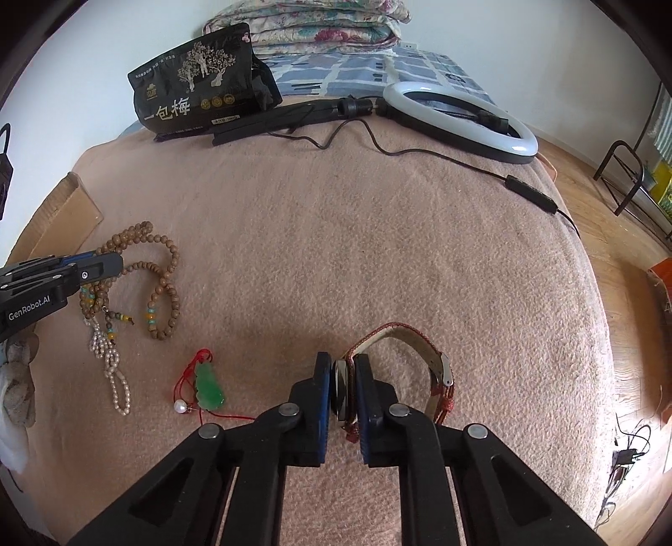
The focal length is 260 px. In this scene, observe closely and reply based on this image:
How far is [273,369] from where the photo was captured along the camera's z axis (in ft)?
0.461

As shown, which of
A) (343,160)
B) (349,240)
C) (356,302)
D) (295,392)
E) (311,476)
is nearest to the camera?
(295,392)

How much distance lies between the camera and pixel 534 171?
0.802ft

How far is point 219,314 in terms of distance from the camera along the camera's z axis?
157 millimetres

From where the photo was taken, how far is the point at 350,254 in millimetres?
177

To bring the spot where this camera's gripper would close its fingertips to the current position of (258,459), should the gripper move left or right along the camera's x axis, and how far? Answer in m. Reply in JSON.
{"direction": "left", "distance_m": 0.022}

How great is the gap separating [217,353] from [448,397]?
13.2 cm

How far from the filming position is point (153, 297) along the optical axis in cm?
16.1

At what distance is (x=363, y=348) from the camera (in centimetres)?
12.1

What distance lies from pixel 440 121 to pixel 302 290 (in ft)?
0.841

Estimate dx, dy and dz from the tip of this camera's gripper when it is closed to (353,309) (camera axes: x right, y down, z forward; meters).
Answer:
(0.008, -0.026, 0.028)

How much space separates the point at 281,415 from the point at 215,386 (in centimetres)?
8.0

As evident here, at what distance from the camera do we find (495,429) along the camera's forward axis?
0.386 feet

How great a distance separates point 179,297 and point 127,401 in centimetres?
8.9

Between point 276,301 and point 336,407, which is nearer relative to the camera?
point 336,407

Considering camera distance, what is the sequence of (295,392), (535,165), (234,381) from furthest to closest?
(535,165), (234,381), (295,392)

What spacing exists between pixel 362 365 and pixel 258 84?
331 millimetres

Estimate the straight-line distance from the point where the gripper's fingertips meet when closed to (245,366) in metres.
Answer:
0.058

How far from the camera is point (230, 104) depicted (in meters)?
0.245

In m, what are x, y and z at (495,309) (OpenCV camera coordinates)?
(0.108, 0.012, 0.154)

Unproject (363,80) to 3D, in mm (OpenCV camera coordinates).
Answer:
(56, -457, 419)

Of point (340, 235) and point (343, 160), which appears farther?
point (343, 160)

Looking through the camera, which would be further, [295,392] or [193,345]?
[193,345]

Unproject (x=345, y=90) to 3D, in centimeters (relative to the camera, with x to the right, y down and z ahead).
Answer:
(1.3, -37.6, 37.5)

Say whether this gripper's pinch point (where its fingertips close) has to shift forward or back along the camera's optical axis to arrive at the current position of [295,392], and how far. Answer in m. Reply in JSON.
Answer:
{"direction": "back", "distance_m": 0.038}

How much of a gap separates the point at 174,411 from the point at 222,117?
34.5 centimetres

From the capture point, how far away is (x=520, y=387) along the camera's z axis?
12.8cm
